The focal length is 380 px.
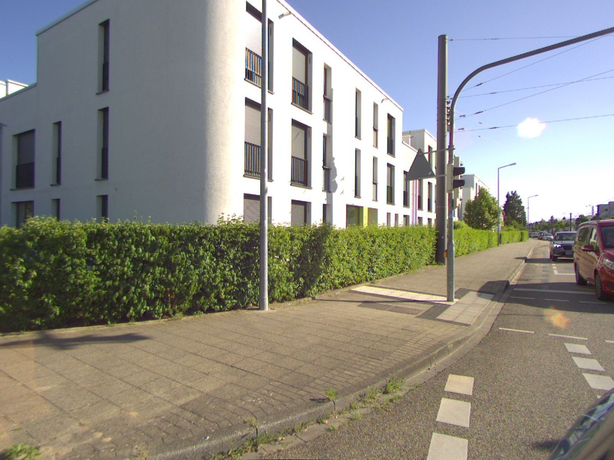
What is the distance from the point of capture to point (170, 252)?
5.80 metres

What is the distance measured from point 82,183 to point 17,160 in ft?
19.7

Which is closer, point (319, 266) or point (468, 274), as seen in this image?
point (319, 266)

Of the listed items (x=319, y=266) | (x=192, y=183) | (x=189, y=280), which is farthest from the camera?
(x=192, y=183)

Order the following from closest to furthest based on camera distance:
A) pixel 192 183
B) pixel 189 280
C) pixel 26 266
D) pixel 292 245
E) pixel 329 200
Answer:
1. pixel 26 266
2. pixel 189 280
3. pixel 292 245
4. pixel 192 183
5. pixel 329 200

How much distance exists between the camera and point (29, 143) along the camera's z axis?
1571 centimetres

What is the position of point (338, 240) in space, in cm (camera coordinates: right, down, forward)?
(75, 25, 913)

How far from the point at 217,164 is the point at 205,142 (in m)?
0.67

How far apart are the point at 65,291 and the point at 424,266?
42.3 feet

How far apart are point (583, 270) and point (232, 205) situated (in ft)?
35.2

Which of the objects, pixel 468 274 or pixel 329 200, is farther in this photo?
pixel 329 200

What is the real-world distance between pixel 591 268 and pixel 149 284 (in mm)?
11290

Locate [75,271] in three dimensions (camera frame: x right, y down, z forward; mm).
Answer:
(-3180, 556, 5083)

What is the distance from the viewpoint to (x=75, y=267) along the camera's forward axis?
5.10 meters

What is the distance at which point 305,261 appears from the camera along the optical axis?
7928 mm

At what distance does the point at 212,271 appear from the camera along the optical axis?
6.23 metres

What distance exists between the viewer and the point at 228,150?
35.8 feet

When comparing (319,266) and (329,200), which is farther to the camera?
(329,200)

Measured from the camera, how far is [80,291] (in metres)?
5.19

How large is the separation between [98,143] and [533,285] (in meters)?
14.6

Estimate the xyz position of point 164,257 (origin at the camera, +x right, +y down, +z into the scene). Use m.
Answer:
(-2.18, 0.40, 5.70)

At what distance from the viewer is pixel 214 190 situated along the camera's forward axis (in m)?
10.7

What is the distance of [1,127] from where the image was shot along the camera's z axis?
655 inches
